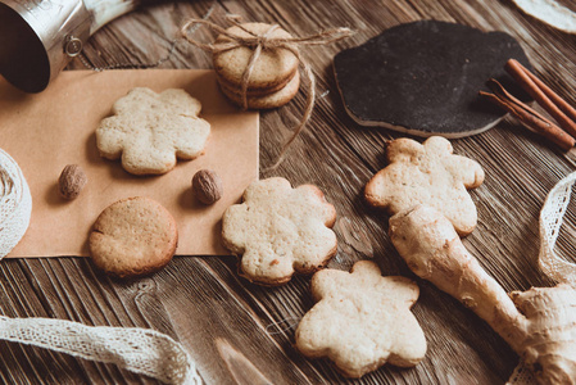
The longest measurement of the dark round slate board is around five inches.
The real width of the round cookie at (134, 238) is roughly two inches.
